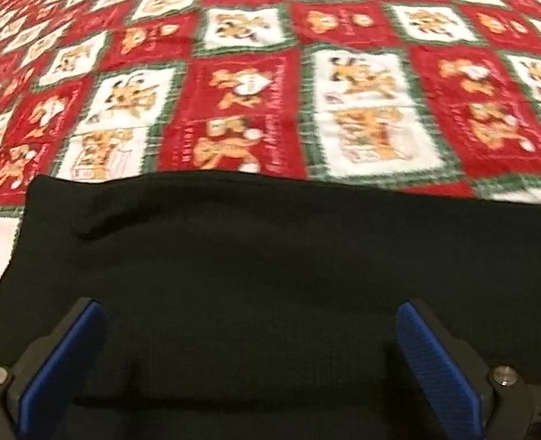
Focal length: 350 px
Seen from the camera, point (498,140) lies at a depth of 20.0 cm.
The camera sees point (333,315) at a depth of 14.9 cm.
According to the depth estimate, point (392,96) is 23.1 cm from the camera.
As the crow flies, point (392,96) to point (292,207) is 12.5 cm.
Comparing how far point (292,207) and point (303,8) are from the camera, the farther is point (303,8).
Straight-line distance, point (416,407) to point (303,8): 34.9 cm.
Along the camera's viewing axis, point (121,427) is 13.1 cm out.
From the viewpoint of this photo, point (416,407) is 12.4 cm away.
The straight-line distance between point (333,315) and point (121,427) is 11.1 cm.
